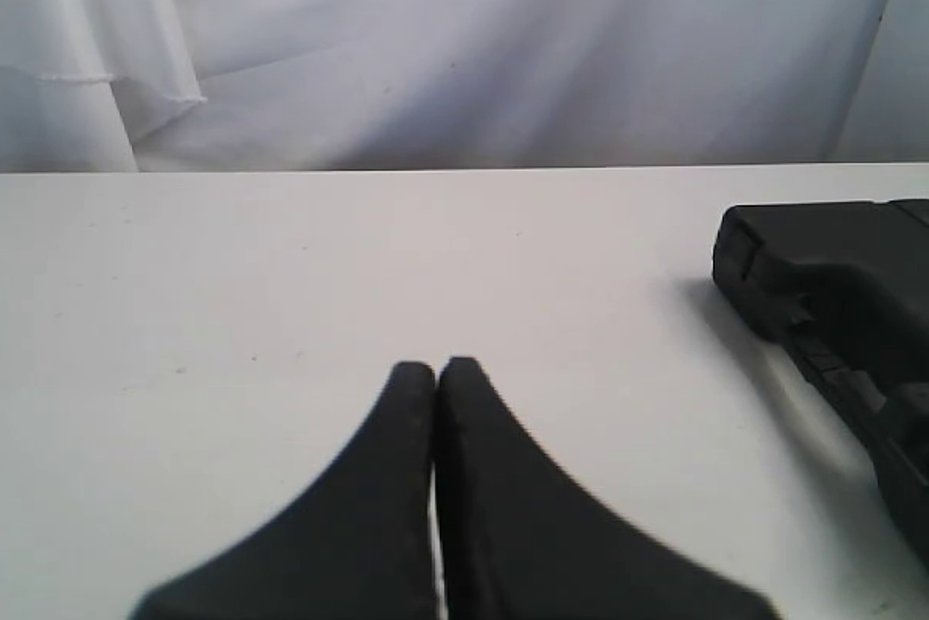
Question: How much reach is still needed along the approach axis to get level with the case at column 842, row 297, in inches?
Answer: 11.1 in.

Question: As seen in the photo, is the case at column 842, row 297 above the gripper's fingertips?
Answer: Yes.

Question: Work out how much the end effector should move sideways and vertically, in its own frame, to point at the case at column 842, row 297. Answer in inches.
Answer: Right 8.8 in and down 4.1 in.

